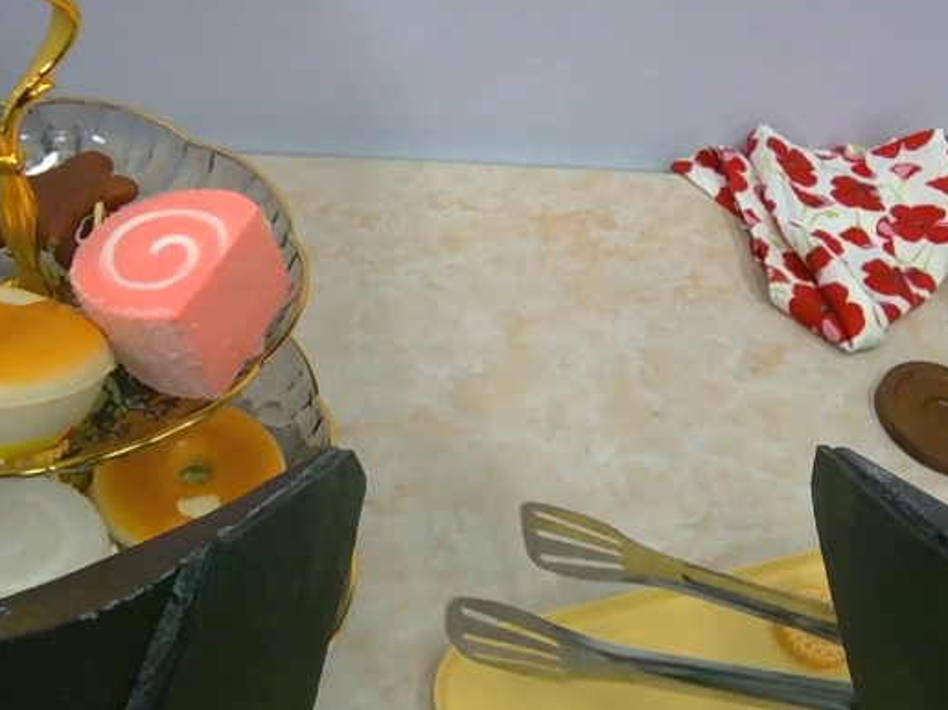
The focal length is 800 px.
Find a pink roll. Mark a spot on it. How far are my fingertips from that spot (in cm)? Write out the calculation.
Where the fingertips would meet: pixel (583, 467), depth ~ 14.9 cm
Pink roll: pixel (177, 263), depth ~ 22.0 cm
Forward = object depth - fingertip depth = 22.0 - 14.9 = 7.1 cm
Right of the fingertips ~ -11.3 cm
Down from the fingertips ~ -4.7 cm
Total distance = sqrt(forward**2 + right**2 + down**2) = sqrt(7.1**2 + (-11.3)**2 + (-4.7)**2) = 14.1 cm
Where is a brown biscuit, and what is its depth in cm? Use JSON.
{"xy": [80, 184], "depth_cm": 25.3}
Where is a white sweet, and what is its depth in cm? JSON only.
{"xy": [26, 538], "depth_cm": 26.2}
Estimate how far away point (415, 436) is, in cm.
51.5
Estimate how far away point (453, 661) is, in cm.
41.2
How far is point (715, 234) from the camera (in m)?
0.735
